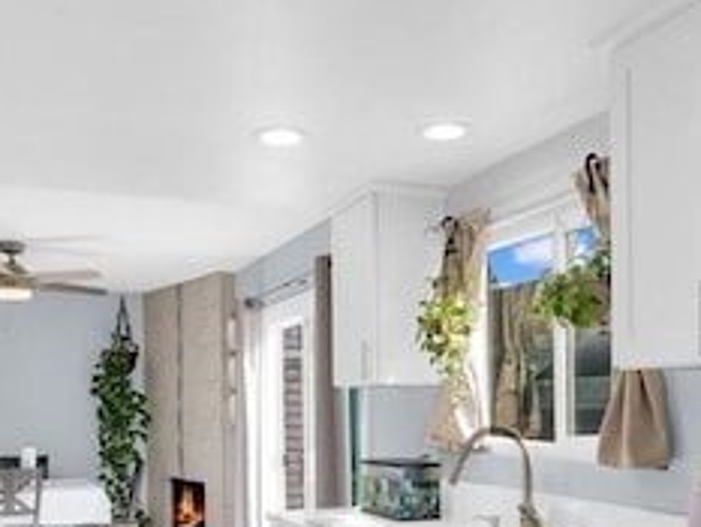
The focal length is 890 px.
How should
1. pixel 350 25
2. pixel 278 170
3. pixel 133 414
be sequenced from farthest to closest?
pixel 133 414, pixel 278 170, pixel 350 25

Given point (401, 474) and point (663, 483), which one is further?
point (401, 474)

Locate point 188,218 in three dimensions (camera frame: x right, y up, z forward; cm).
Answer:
(-89, 22, 493)

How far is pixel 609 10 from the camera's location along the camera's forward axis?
2.22 meters

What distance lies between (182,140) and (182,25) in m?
0.93

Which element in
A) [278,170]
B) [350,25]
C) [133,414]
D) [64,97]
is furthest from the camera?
[133,414]

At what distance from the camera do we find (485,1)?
7.12ft

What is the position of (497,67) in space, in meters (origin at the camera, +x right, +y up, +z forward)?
(0.40, 0.52, 2.55)

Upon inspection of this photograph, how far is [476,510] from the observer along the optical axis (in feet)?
11.0

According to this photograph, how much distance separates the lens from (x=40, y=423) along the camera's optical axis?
7504 mm

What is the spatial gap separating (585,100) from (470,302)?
100 centimetres

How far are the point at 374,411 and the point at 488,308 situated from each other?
994 mm

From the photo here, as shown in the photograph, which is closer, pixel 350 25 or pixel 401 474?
pixel 350 25

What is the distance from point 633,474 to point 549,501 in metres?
0.40

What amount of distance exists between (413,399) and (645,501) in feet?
4.94

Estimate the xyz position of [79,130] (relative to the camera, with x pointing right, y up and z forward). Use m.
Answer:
(-0.91, 0.43, 3.04)

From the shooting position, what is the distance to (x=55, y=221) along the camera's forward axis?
5.03m

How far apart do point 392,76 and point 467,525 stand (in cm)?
173

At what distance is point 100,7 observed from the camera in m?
2.16

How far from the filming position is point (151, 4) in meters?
2.15

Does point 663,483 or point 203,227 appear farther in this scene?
point 203,227

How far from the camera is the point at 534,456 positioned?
122 inches

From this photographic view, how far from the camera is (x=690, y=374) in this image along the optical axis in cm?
250
